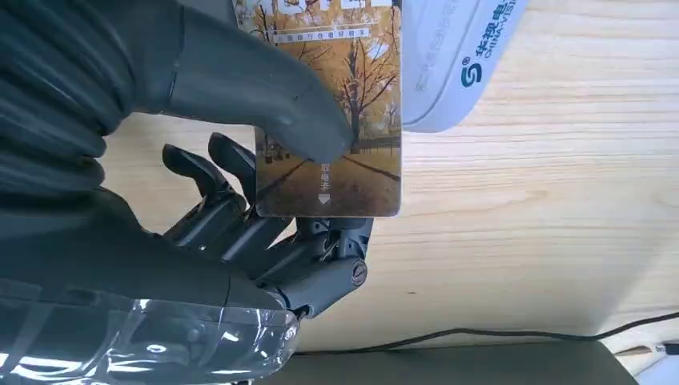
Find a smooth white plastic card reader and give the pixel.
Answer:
[456, 56]

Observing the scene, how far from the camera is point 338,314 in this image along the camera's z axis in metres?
0.352

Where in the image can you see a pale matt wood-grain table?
(545, 208)

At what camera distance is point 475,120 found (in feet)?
0.667

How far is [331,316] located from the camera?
0.355m

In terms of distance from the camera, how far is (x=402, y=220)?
26.1 centimetres

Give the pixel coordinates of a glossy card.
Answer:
(375,128)
